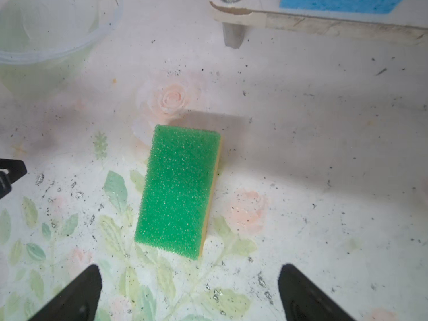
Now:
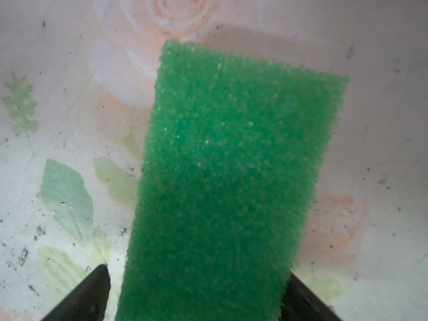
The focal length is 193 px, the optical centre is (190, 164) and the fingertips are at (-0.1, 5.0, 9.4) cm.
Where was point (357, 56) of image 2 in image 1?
[254, 122]
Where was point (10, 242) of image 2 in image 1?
[87, 211]
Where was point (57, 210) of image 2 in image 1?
[111, 195]
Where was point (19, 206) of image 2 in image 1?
[93, 193]
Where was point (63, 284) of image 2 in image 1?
[108, 235]
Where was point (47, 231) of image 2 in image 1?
[104, 206]
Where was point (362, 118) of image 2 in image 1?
[259, 151]
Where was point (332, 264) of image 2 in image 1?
[249, 231]
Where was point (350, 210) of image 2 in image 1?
[256, 200]
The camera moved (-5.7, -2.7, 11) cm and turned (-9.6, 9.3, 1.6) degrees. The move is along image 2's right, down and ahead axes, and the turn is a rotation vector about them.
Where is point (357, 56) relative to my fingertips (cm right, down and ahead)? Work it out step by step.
In image 1: (254, 122)
Lens distortion: small
With the camera's turn undone = (254, 122) rotated by (9.6, -9.3, -1.6) degrees = (221, 88)
Parallax in x = 221 - 357 = -136 px
Pixels from centre = 221 - 190 = 31 px
Depth = (focal length * move right - pixels from centre * move ahead) / parallax = (193 * (-5.7) - 31 * 11) / (-136) = (-1100.1 - 341) / (-136) = -1441.1 / (-136) = 10.6 cm
Right of the camera: about 9.2 cm
Down from the camera: about -5.6 cm
Offset = (right, down, depth) - fingertips = (9.2, -5.6, 10.6) - (-0.1, 5.0, 9.4) = (9.3, -10.6, 1.2) cm
Between the fingers? no
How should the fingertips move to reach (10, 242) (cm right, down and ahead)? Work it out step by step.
In image 1: (87, 211)
Lens distortion: small
With the camera's turn undone = (87, 211) rotated by (9.6, -9.3, -1.6) degrees = (47, 184)
Parallax in y = 184 - 242 = -58 px
Pixels from centre = 184 - 164 = 20 px
Depth = (focal length * move down - pixels from centre * move ahead) / parallax = (193 * (-2.7) - 20 * 11) / (-58) = (-521.1 - 220) / (-58) = -741.1 / (-58) = 12.8 cm
Right of the camera: about -12.0 cm
Down from the camera: about 4.8 cm
Offset = (right, down, depth) - fingertips = (-12.0, 4.8, 12.8) - (-0.1, 5.0, 9.4) = (-11.9, -0.2, 3.4) cm
Between the fingers? no
